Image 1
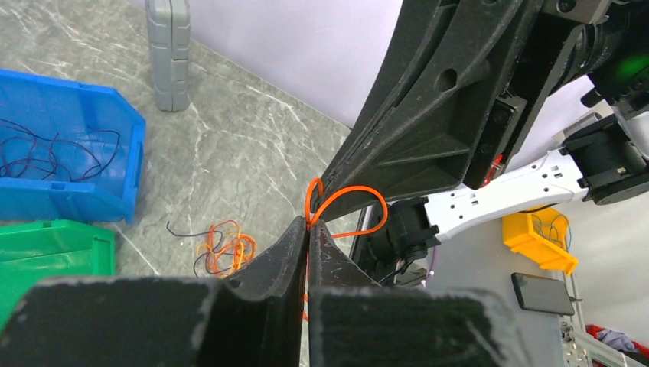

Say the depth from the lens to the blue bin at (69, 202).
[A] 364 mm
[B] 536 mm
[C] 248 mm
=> A
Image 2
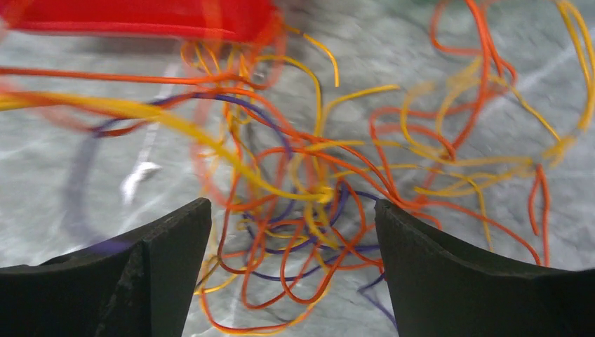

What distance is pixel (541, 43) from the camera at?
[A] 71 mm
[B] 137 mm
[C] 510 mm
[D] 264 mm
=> B
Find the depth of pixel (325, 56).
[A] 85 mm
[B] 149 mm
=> B
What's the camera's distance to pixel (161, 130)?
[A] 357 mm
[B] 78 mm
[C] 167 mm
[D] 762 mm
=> C
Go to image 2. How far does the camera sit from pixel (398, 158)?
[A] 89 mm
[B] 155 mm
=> B
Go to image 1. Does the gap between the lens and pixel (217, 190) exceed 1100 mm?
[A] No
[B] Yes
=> A
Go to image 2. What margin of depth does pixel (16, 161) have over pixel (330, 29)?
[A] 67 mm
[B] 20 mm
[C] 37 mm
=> C
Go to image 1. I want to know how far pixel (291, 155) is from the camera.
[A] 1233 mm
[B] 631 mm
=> B
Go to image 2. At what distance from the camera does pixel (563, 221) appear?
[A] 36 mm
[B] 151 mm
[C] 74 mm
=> B
